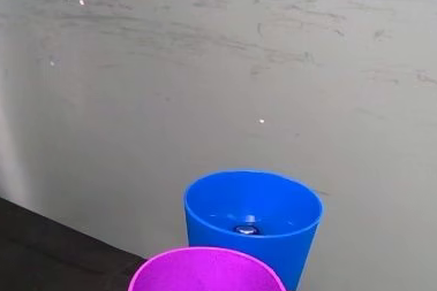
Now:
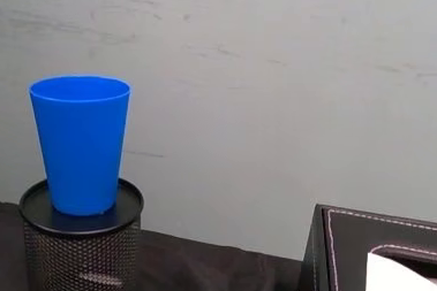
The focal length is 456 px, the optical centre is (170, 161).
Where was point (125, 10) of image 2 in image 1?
[299, 24]
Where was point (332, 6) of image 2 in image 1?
out of view
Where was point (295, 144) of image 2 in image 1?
out of view
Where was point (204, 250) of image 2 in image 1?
out of view
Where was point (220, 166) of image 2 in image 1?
[404, 215]
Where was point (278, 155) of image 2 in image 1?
out of view
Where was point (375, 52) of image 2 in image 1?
out of view
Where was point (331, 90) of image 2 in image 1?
out of view
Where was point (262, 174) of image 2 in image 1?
out of view
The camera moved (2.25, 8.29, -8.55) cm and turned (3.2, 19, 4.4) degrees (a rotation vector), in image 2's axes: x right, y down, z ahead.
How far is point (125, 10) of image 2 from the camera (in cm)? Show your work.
Same point in image 1: (299, 24)
Lens distortion: small
Without the rotation = (299, 24) rotated by (-3.2, -19, -4.4) degrees = (135, 52)
Parallax in y = 52 - 10 = 42 px
Pixels from centre = 52 - 161 = -109 px
Depth = (focal length * move down - pixels from centre * move ahead) / parallax = (456 * 8.29 - (-109) * (-8.55)) / 42 = (3780.24 - 931.95) / 42 = 2848.29 / 42 = 67.8 cm
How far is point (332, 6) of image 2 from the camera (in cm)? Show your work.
Same point in image 1: out of view, so can't triangulate
Estimated depth ≈ 61.4 cm
